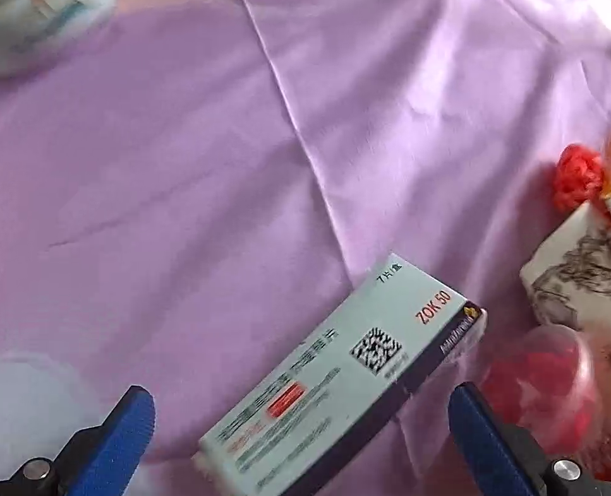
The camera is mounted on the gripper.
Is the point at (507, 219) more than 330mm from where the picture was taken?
no
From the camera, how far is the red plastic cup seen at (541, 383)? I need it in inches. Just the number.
4.1
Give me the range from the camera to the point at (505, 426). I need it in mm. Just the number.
81
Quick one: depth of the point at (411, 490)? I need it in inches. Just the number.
4.9
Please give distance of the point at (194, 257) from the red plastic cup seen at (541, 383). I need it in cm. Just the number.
14.5
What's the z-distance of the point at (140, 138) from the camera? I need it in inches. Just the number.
7.8
